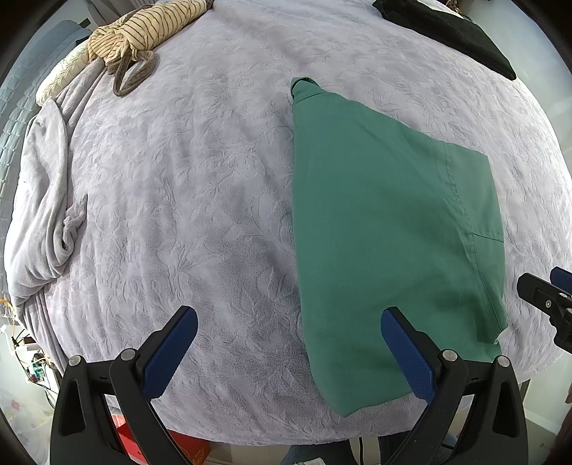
- point (355,414) distance from viewpoint: 20.7 cm.
- lens-to-point (227,352) distance: 23.0 cm.
- point (419,314) or point (264,289) in front: Point (419,314).
- camera range to point (353,202): 20.8 cm.
- camera depth of point (274,321): 24.0 cm.
- sensor-to-point (145,279) distance: 27.8 cm.
